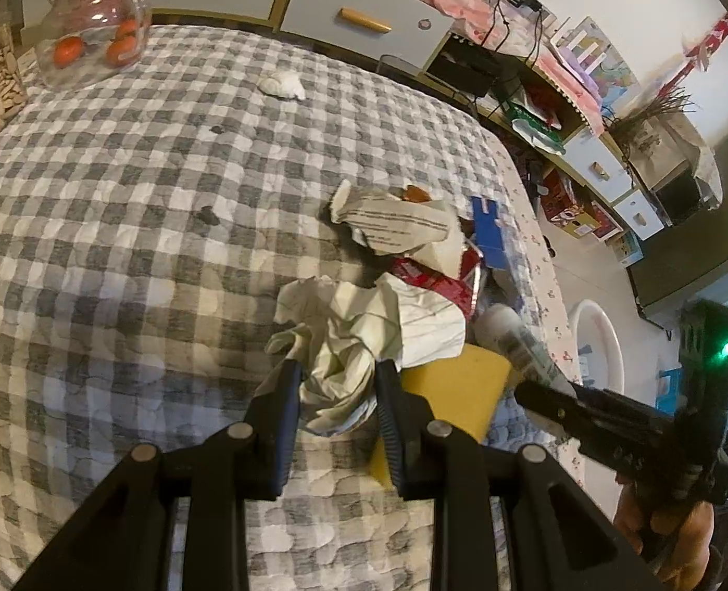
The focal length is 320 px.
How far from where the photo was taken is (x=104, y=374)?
124 millimetres

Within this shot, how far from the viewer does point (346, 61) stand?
658 mm

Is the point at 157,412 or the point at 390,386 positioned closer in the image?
the point at 390,386

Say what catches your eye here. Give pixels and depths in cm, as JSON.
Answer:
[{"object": "yellow sponge", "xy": [455, 384], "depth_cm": 15.7}, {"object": "checked cloth", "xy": [116, 233], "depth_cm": 15.1}]

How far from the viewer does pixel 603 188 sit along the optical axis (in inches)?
37.97

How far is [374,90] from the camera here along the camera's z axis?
32.9cm

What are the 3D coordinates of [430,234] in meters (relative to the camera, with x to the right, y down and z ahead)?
(0.044, -0.040, 0.205)

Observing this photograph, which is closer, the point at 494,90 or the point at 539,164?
the point at 494,90

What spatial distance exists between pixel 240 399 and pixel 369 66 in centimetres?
80.2

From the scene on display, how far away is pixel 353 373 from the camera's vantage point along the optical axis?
108 mm

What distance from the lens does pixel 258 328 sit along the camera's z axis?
0.18 m

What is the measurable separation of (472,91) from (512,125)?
0.500 feet

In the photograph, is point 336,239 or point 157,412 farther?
point 336,239

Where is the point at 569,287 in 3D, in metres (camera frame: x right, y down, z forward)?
(0.733, -0.025, 0.967)

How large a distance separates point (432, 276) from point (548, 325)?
0.20 meters

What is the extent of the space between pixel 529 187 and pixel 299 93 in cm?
92.9

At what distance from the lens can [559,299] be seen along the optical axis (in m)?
0.34

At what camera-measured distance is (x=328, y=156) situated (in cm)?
25.4
